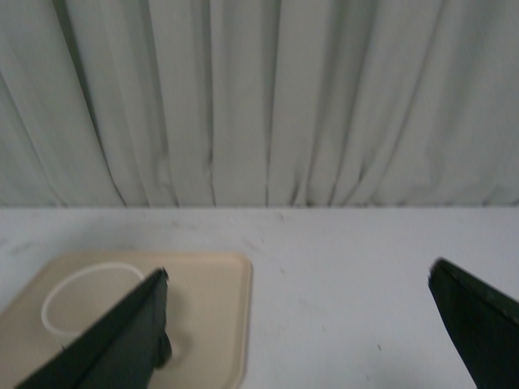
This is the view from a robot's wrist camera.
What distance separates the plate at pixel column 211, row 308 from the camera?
approx. 0.421m
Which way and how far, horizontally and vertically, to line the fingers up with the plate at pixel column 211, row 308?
left 0.071m / down 0.265m
